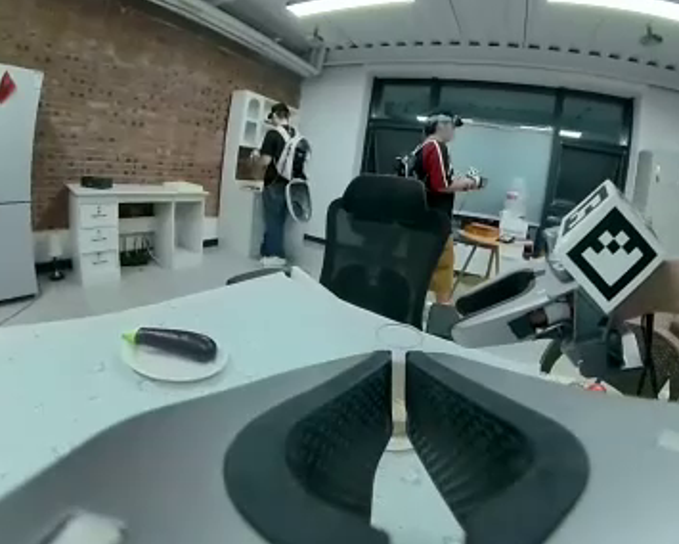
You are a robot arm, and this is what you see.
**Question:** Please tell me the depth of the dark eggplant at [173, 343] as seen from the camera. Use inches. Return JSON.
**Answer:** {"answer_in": 17.7}

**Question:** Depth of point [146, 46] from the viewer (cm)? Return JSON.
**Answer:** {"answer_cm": 205.9}

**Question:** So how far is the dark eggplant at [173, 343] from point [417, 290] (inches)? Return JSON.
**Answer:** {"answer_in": 32.3}

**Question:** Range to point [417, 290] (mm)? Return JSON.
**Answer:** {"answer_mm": 1054}

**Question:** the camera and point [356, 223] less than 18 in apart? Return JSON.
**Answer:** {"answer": false}

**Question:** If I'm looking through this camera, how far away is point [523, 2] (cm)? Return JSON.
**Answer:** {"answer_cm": 148.7}

